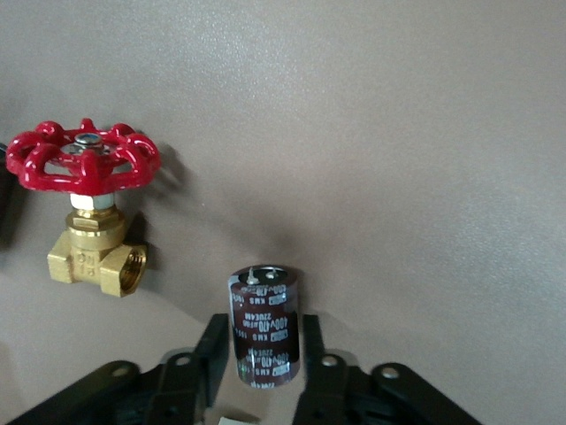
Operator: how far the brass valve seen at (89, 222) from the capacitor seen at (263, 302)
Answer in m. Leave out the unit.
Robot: 0.079
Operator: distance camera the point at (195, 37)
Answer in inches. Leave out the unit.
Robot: 5.7
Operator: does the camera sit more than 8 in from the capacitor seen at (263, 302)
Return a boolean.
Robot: False
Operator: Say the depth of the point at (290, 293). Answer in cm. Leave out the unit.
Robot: 14.5
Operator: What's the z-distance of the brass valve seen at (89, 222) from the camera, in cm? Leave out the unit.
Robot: 14.1
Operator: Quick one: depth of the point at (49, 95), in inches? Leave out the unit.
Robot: 6.2
